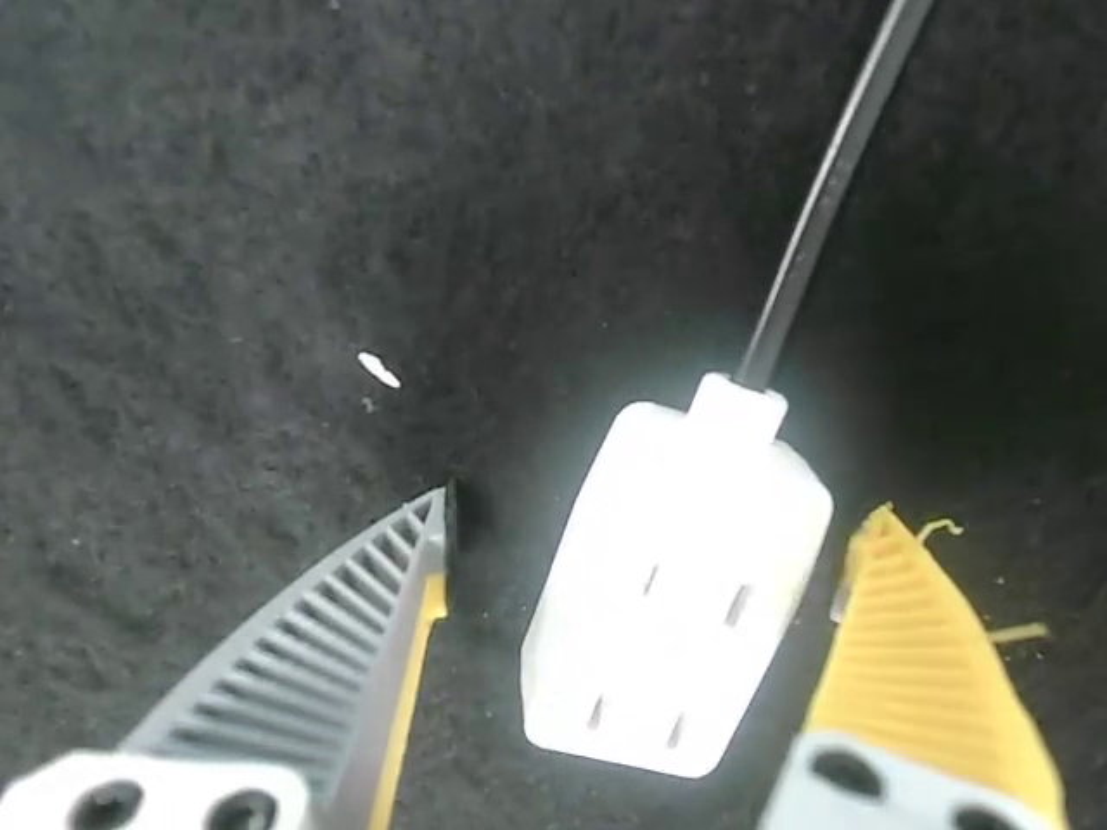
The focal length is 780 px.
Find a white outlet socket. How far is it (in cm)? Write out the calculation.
Location: (682, 588)
Edge pixels: (609, 762), (747, 389)
Apparent size = sqrt((747 - 609)^2 + (762 - 389)^2) = 398 px
Physical size ≈ 5.3 cm
Depth = focal length * physical size / apparent size = 780 * 5.3 / 398 = 10.4 cm
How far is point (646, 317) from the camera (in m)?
0.103
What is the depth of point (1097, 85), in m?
0.092
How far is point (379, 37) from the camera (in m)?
0.091
